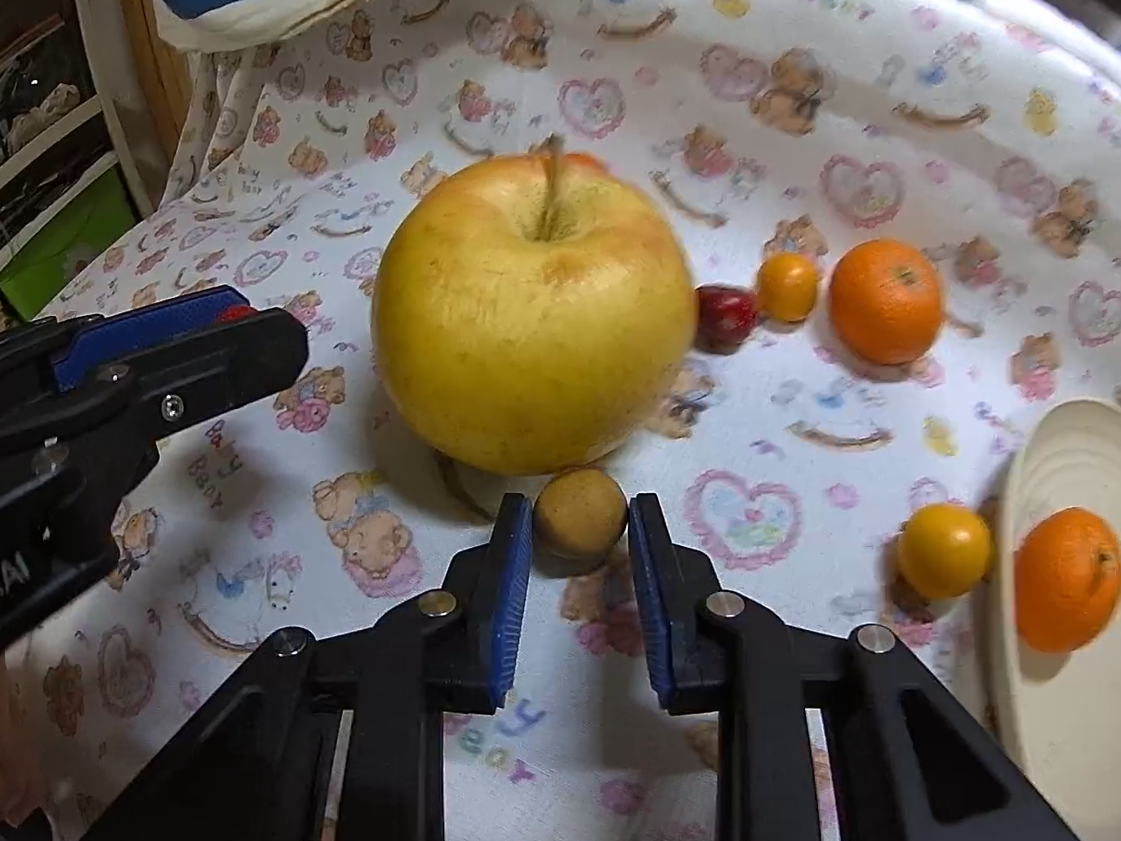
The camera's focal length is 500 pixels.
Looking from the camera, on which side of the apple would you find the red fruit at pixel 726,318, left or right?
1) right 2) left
1
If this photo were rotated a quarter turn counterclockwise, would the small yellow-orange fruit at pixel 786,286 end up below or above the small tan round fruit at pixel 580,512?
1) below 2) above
2
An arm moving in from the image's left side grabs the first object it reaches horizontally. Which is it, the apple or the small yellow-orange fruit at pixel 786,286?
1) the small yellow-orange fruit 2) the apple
2
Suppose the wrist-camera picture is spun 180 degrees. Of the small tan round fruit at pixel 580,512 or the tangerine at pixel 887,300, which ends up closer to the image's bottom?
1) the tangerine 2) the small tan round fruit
1
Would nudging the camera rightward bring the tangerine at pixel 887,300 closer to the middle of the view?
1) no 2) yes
2
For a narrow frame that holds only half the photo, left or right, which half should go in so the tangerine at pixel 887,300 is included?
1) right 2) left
1
